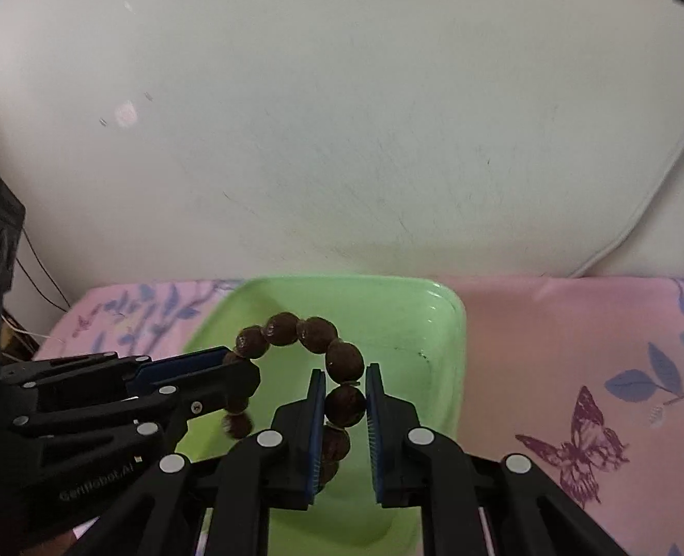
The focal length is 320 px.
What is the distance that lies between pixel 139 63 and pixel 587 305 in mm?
390

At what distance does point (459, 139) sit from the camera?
0.167m

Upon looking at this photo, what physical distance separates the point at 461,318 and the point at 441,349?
27 mm

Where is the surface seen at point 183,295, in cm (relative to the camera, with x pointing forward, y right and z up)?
(34.1, -18.7, -1.9)

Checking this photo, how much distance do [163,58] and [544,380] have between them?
34.6cm

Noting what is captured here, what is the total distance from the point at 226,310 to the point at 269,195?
0.306 feet

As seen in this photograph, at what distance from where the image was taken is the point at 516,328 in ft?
0.644

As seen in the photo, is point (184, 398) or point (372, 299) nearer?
point (184, 398)

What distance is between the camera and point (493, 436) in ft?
0.485

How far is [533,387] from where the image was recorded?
0.162 m

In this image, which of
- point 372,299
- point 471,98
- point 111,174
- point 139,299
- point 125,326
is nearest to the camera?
point 471,98

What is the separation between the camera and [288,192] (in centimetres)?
23.0

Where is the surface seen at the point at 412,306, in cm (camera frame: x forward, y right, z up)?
(19.1, 4.3, -1.7)

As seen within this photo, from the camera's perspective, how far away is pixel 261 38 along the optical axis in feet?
0.494

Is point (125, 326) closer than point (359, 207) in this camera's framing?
No

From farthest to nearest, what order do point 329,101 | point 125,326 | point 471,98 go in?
point 125,326
point 329,101
point 471,98

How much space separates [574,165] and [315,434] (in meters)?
0.201

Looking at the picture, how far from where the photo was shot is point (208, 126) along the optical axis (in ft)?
0.668

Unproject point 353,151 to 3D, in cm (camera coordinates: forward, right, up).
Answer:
(19.4, 0.7, 8.2)

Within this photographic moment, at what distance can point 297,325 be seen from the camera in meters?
0.139

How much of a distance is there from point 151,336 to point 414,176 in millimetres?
309

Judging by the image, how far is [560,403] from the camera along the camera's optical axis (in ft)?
0.484

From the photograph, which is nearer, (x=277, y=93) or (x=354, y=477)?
(x=354, y=477)
